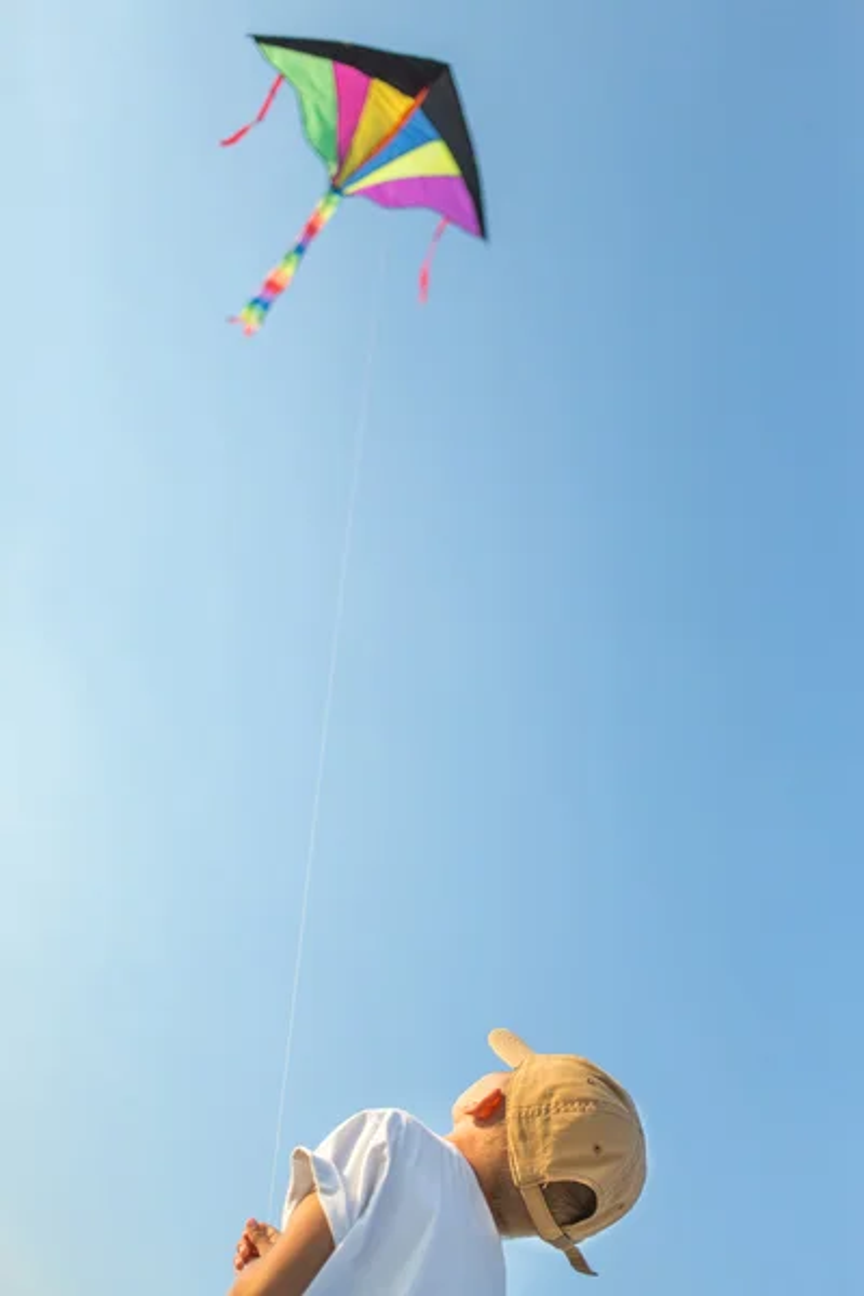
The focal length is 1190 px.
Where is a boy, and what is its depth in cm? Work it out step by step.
Location: (456, 1186)
Endpoints: (236, 1269), (638, 1117)
Apparent size = √((638 - 236)² + (1269 - 1117)²) = 430 px
Real size ≈ 41.5 cm
Depth = focal length · real size / apparent size = 1190 · 41.5 / 430 = 114.8 cm
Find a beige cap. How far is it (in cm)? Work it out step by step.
Location: (571, 1139)
Endpoints: (508, 1031), (592, 1273)
Apparent size = √((592 - 508)² + (1273 - 1031)²) = 256 px
Real size ≈ 25.3 cm
Depth = focal length · real size / apparent size = 1190 · 25.3 / 256 = 117.6 cm
